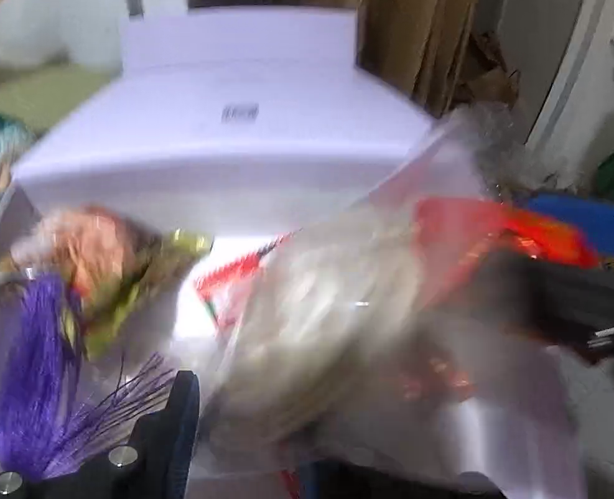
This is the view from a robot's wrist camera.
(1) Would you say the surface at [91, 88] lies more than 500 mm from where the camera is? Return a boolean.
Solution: false
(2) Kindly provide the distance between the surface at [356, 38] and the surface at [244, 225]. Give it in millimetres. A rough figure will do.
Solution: Somewhere around 249 mm.
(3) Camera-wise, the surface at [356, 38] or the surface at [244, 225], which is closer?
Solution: That would be the surface at [244, 225].
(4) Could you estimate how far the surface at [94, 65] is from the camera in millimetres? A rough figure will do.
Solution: 311 mm or so.
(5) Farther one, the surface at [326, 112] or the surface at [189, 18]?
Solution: The surface at [189, 18] is the farther one.
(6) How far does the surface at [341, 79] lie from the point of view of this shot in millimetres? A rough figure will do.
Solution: Estimated at 278 mm.
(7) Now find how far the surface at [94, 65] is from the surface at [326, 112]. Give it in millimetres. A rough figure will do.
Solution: Best guess: 272 mm.
